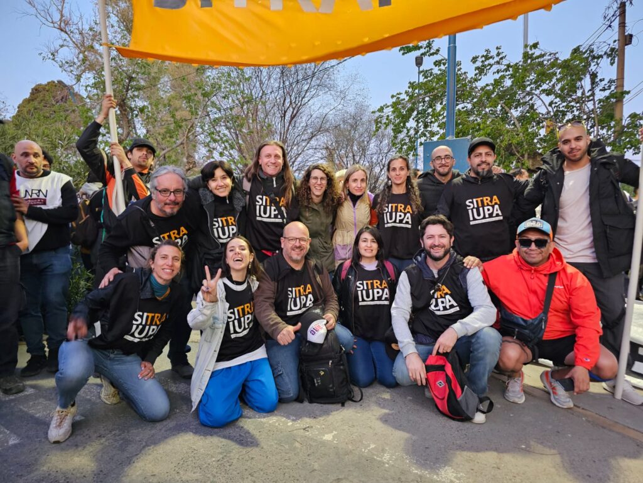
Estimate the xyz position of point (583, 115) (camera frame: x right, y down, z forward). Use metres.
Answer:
(8.52, -4.09, 13.07)

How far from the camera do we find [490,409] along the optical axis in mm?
3129

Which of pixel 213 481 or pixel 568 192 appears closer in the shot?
pixel 213 481

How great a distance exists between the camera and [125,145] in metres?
12.0

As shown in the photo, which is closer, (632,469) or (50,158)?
(632,469)

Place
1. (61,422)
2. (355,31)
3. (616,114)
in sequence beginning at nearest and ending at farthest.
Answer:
(61,422) → (355,31) → (616,114)

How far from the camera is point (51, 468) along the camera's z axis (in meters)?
2.49

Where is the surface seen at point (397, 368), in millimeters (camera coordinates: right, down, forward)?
(664, 1101, 3498)

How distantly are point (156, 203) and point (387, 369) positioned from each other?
256 centimetres

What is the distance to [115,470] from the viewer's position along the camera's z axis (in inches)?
97.7

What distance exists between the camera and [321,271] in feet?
12.5

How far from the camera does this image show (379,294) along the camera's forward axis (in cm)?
380

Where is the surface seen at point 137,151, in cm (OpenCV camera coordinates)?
(-200, -98, 439)

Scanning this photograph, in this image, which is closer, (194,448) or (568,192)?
(194,448)

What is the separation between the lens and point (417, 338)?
11.7 feet

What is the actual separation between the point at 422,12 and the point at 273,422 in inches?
135

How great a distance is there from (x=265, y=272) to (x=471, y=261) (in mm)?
1804

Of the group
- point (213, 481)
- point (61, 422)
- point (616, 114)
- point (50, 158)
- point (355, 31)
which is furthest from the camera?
point (616, 114)

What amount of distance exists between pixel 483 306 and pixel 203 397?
7.76 ft

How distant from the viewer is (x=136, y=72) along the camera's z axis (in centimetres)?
1116

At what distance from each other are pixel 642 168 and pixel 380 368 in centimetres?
276

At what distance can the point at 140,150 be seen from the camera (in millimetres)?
4398

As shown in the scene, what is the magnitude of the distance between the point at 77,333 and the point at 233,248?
1279mm
